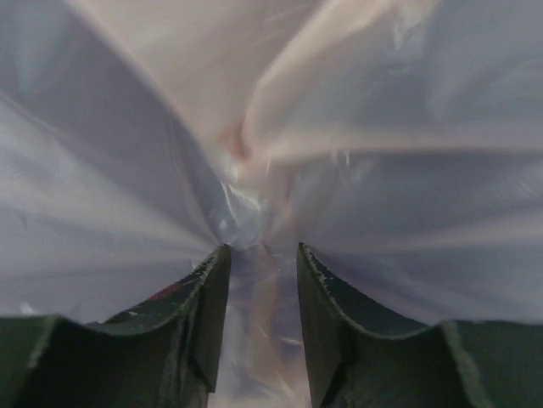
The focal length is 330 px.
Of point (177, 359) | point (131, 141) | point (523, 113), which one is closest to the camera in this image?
point (177, 359)

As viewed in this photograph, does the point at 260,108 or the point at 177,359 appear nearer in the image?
the point at 177,359

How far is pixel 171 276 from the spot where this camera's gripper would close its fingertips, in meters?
0.050

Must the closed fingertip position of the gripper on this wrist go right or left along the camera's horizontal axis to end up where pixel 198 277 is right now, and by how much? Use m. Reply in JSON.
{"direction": "left", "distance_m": 0.019}

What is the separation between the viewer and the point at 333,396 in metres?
0.074

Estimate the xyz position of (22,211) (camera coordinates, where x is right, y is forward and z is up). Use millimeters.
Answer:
(-121, 159, -2)

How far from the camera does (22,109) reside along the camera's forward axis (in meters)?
0.165

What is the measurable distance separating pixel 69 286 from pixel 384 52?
0.187 metres

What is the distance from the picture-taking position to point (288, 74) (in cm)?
15.0

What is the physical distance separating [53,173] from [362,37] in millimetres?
158

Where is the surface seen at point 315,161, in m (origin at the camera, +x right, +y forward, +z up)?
(0.019, 0.148, 0.020)

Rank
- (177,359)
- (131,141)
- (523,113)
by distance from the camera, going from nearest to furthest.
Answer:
(177,359), (523,113), (131,141)

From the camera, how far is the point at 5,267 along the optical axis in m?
0.162

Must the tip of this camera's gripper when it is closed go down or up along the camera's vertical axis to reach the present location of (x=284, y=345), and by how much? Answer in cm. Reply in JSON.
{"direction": "down", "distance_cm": 4.6}

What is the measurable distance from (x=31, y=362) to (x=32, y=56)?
0.188 metres

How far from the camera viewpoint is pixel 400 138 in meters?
0.144

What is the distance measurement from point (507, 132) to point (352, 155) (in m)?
0.065

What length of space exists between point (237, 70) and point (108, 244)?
10.5cm

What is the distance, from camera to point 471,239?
0.144 meters

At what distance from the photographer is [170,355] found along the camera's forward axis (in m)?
0.060

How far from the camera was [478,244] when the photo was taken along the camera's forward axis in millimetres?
144

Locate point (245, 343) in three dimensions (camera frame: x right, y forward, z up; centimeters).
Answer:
(-1.2, 15.8, -6.5)

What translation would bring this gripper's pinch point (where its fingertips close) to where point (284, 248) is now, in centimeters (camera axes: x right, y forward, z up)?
(1.0, 0.8, 0.1)

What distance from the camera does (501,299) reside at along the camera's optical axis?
147 mm

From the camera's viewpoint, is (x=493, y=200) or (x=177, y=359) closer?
(x=177, y=359)

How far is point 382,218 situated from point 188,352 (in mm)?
103
